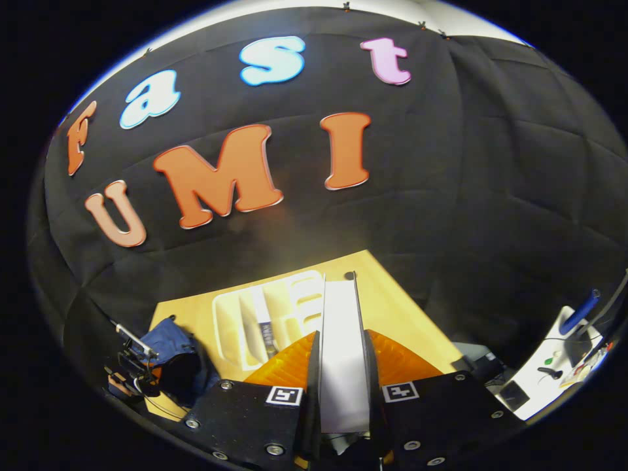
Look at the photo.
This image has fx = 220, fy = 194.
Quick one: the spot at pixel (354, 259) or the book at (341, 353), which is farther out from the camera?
spot at pixel (354, 259)
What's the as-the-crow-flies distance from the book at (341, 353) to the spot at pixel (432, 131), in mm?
878
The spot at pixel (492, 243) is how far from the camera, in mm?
718
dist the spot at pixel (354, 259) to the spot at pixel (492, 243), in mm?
681
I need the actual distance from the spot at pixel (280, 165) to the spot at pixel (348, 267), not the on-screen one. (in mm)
572
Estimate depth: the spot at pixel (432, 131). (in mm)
639
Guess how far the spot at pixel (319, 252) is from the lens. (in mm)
895
